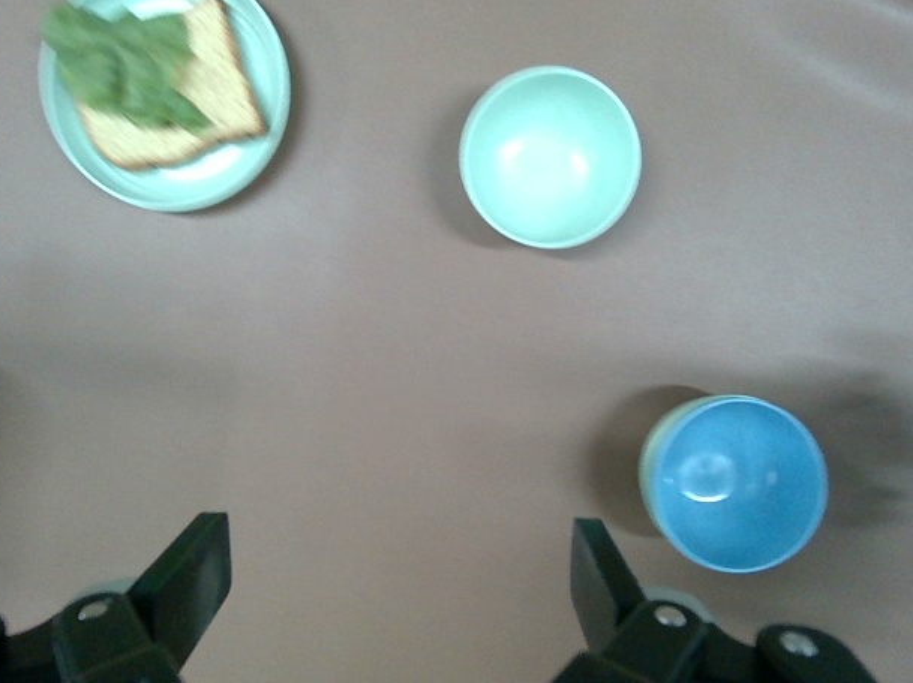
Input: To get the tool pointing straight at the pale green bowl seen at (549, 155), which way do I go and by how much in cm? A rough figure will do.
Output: 10 right, 18 up
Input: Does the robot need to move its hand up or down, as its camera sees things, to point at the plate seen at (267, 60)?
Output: up
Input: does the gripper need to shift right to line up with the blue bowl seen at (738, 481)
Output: Yep.
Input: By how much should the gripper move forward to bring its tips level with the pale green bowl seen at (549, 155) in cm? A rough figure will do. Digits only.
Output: 33
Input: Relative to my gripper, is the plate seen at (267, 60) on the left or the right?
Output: left
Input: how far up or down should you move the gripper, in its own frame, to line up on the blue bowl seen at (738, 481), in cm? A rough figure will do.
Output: 9 down
